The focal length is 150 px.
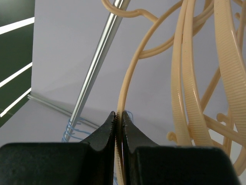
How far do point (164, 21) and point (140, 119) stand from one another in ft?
1.712

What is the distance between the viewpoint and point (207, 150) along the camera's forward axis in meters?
0.034

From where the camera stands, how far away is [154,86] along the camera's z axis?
69.4 centimetres

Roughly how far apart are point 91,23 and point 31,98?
608mm

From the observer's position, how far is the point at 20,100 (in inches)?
92.44

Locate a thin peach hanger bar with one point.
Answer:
(127, 77)

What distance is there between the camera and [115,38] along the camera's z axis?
588 millimetres

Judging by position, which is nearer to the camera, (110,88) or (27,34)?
(110,88)

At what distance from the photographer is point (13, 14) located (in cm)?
163.8

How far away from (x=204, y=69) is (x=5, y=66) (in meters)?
2.201

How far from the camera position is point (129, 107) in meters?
0.811

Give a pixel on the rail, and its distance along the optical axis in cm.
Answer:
[96,65], 26.4 cm

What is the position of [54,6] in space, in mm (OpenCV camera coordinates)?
(-255, -325, 554)

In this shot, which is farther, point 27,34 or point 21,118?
point 27,34

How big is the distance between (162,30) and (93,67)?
37.3 cm

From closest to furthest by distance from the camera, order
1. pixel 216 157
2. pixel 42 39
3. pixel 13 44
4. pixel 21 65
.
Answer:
pixel 216 157 → pixel 42 39 → pixel 13 44 → pixel 21 65

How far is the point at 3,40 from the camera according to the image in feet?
5.392

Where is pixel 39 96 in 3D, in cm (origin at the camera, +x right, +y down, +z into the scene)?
(-50.5, 1.9, 90.3)

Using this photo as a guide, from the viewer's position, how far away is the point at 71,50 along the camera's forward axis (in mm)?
659
